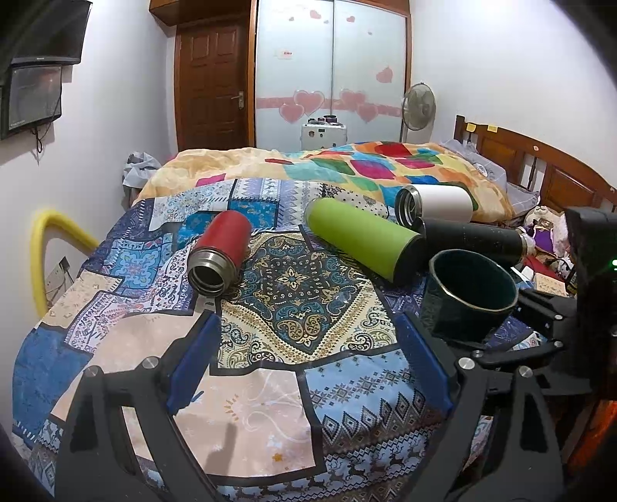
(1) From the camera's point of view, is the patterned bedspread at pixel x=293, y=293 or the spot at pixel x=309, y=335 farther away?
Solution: the patterned bedspread at pixel x=293, y=293
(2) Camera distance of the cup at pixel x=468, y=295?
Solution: 165 mm
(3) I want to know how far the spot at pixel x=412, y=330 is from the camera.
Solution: 92 mm
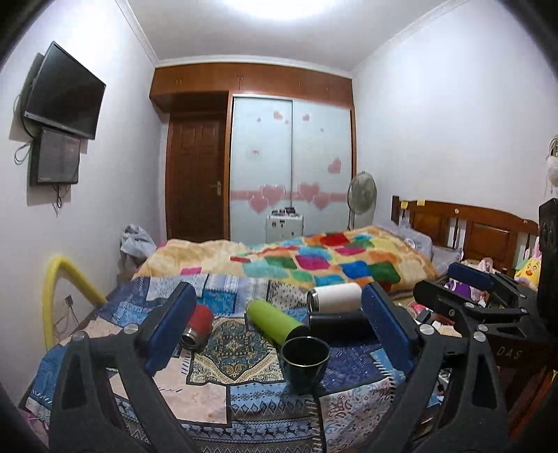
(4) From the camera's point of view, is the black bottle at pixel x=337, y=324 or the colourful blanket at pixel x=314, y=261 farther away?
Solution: the colourful blanket
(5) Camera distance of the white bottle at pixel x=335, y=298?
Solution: 495 mm
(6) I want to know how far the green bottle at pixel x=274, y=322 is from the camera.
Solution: 414 mm
